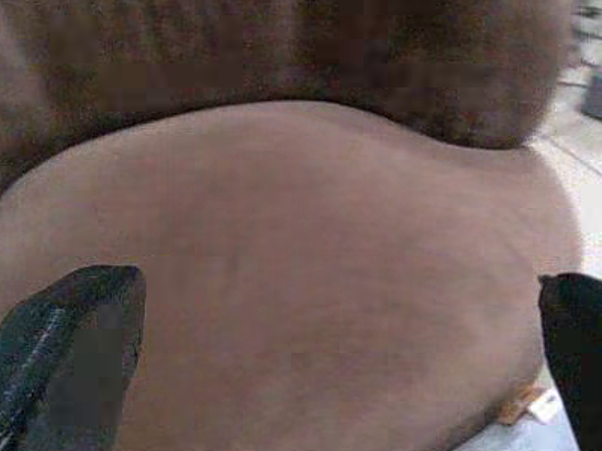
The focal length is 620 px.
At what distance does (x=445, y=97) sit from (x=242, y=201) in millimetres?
277

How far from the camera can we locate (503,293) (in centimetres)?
55.6

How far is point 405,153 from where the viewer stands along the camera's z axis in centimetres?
70.8

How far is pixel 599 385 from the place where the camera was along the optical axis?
0.09 m

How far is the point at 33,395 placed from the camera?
2.50 inches

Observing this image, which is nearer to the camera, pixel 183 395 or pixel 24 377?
pixel 24 377

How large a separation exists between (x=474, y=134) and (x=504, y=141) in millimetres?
37

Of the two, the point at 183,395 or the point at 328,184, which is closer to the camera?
the point at 183,395

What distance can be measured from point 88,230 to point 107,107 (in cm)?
22.8

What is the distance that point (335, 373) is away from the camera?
0.48 m

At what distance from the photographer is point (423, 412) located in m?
0.49

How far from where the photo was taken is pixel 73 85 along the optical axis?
2.402 feet

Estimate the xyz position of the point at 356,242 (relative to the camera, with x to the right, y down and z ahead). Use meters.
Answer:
(0.052, 0.016, 0.572)

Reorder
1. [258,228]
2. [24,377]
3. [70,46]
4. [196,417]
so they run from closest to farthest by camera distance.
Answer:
[24,377] → [196,417] → [258,228] → [70,46]

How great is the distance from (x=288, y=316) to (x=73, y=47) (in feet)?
1.41

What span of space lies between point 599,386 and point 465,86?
652mm

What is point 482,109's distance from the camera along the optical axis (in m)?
0.70

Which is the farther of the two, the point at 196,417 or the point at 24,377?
the point at 196,417

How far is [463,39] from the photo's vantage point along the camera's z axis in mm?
670

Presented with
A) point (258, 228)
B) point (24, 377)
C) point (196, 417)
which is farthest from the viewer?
point (258, 228)

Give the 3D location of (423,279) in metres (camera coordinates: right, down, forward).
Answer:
(0.109, 0.049, 0.547)

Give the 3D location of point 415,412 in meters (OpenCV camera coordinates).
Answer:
(0.091, 0.149, 0.485)
